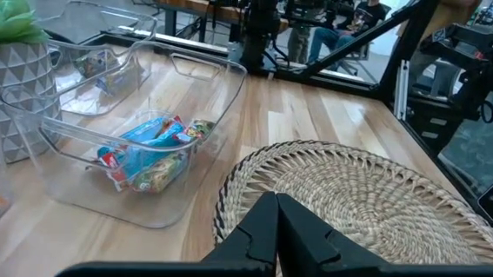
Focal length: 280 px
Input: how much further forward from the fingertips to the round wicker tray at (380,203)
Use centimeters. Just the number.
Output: 23.9
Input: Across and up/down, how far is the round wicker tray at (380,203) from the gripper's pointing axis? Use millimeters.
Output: 159 to the right, then 130 down
